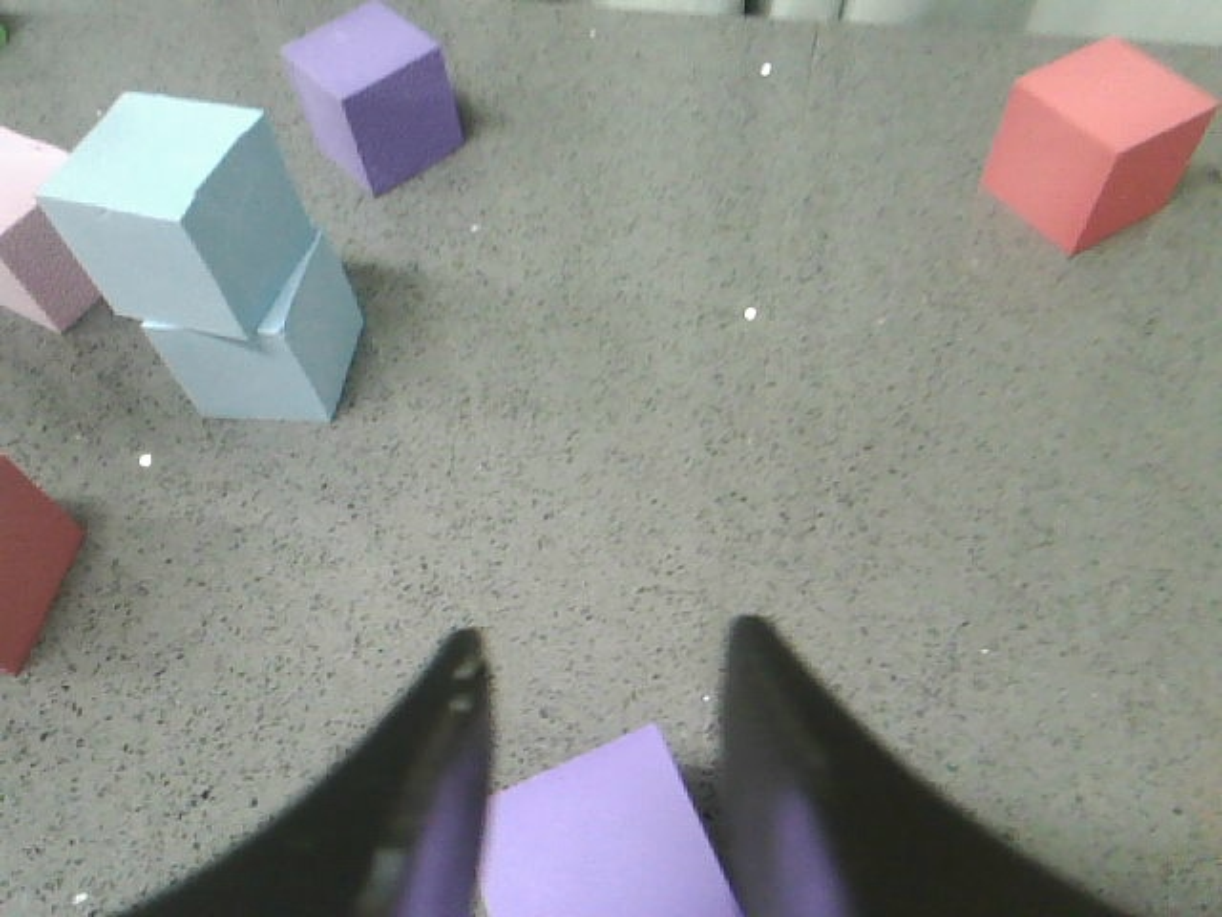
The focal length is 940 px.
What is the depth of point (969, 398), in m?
0.403
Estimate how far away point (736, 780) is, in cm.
10.1
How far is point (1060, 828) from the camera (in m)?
0.306
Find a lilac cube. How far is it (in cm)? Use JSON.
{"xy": [367, 75], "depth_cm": 45.9}
